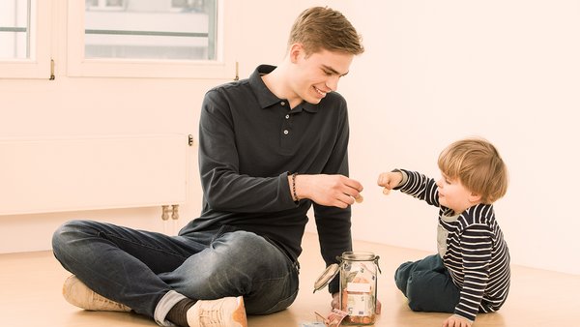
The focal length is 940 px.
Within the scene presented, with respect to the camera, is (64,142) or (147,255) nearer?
(147,255)

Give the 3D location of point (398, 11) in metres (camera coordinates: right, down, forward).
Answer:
(0.41, -0.58, 3.57)

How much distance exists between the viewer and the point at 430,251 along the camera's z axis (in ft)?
11.5

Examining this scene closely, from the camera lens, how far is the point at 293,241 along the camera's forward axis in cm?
237

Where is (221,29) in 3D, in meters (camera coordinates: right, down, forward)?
(-0.27, -0.53, 3.75)

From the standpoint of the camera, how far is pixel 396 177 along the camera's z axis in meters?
2.39

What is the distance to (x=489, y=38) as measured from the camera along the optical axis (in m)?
3.30

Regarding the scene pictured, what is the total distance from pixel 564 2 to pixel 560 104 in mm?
335

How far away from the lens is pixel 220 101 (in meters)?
2.33

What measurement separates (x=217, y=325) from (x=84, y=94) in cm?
159

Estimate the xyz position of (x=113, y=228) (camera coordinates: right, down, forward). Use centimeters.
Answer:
(-43, 16, 232)

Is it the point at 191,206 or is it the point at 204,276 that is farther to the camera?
the point at 191,206

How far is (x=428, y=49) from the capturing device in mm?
3486

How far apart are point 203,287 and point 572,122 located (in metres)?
1.53

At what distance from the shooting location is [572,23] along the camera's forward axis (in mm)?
3102

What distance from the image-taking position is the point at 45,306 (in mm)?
2480

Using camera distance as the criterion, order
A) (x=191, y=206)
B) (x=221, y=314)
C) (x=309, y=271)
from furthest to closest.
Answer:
(x=191, y=206), (x=309, y=271), (x=221, y=314)

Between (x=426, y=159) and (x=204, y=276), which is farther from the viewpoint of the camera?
(x=426, y=159)

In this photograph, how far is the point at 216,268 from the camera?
2.19 metres

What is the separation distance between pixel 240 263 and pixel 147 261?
28cm

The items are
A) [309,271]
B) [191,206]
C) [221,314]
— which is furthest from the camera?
[191,206]

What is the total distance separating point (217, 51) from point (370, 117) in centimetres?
67

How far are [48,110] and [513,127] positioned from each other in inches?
65.0
